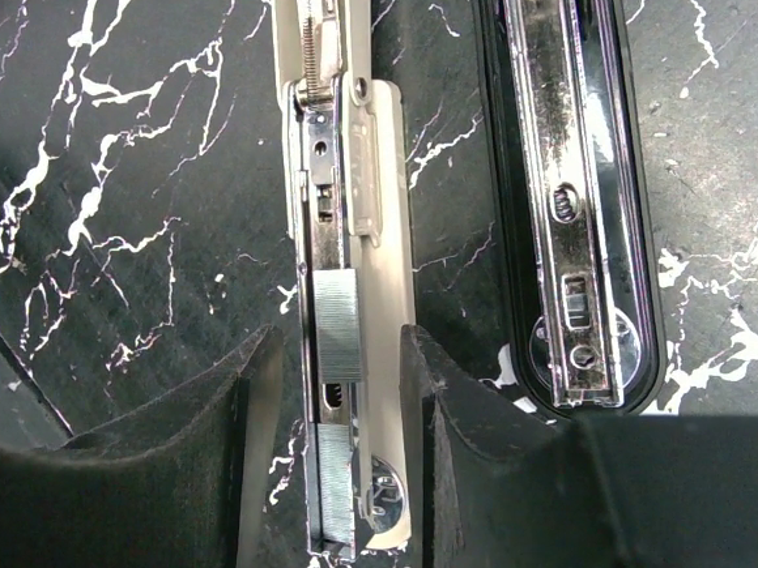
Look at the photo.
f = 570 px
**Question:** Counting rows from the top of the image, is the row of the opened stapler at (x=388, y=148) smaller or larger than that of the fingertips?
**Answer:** smaller

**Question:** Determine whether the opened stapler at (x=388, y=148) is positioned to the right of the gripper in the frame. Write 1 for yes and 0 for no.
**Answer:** 1

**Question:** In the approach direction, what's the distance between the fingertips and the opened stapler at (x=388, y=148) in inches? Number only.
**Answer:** 2.2

